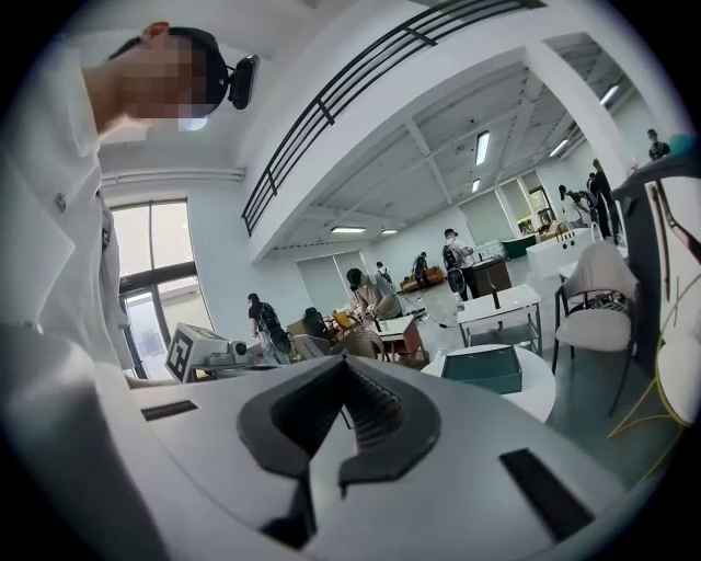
estimated depth of the surface at (245,255)	11.7 ft
the surface at (367,192) z distance from camera	9.8 ft
more distant of the surface at (238,209) / the surface at (253,298)	the surface at (238,209)
the surface at (473,318) camera distance	3.8 ft
Distance (the surface at (322,152), the surface at (298,305))	11.4 ft
